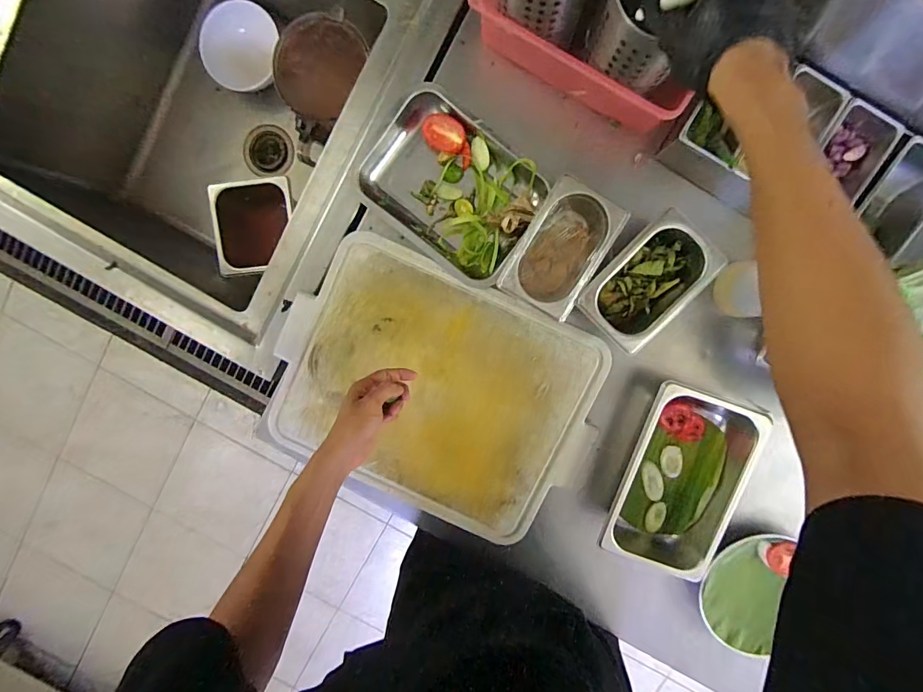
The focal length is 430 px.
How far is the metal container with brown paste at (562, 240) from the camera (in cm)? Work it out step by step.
Edges: (597, 193), (527, 304)
Real span ≈ 18.5 cm
Apparent span = √((597 - 527)² + (304 - 193)²) = 131 px
Distance = focal length · real span / apparent span = 430 · 18.5 / 131 = 60.7 cm
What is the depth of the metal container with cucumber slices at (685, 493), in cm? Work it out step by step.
Edges: (716, 396), (652, 566)
Real span ≈ 27.0 cm
Apparent span = √((716 - 652)² + (566 - 396)²) = 182 px
Distance = focal length · real span / apparent span = 430 · 27.0 / 182 = 63.8 cm
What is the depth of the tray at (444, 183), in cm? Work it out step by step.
Edges: (385, 129), (519, 237)
Real span ≈ 24.6 cm
Apparent span = √((519 - 385)² + (237 - 129)²) = 172 px
Distance = focal length · real span / apparent span = 430 · 24.6 / 172 = 61.5 cm
